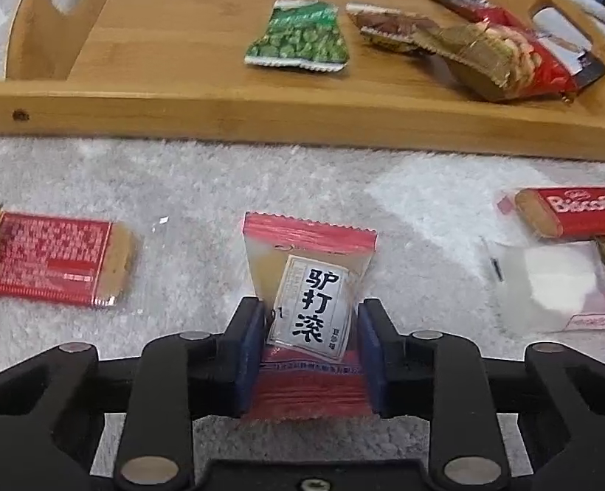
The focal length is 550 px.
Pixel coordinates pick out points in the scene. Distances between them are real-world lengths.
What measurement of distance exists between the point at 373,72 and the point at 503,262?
137 mm

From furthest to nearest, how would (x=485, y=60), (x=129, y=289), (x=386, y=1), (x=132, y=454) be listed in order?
(x=386, y=1) → (x=485, y=60) → (x=129, y=289) → (x=132, y=454)

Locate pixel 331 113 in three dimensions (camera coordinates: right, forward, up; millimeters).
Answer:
(12, 232, 57)

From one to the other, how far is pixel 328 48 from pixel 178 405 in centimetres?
22.6

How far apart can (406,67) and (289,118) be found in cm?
10.2

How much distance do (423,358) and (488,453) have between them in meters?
0.04

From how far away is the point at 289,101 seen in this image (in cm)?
22.6

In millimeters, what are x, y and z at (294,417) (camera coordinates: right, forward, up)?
(-2, 143, -47)

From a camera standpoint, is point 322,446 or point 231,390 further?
point 322,446

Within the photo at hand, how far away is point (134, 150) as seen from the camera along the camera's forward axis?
23.2cm

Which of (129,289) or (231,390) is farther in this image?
(129,289)

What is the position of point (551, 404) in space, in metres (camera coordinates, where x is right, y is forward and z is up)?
(0.039, 0.079, -0.026)

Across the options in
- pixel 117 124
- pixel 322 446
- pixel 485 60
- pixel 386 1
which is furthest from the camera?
pixel 386 1

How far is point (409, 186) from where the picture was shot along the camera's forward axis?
0.24m

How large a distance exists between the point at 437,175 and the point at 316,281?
0.12 meters

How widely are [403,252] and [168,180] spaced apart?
0.331 feet

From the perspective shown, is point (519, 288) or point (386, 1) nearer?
point (519, 288)

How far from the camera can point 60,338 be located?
0.567 feet

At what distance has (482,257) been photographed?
22.2 cm

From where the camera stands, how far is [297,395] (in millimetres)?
143

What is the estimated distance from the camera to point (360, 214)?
0.23 meters

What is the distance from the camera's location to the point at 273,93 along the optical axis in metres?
0.23

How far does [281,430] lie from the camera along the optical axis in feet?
0.55
